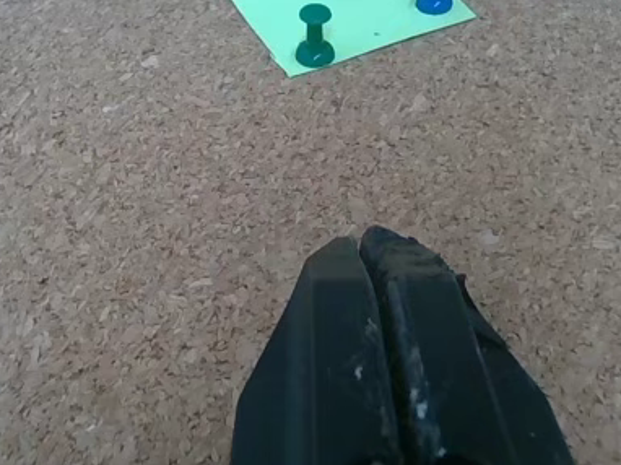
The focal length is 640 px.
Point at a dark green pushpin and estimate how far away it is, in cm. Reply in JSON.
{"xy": [314, 34], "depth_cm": 14.1}
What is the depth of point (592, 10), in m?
0.153
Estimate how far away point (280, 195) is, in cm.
12.0
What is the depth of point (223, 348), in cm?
10.0
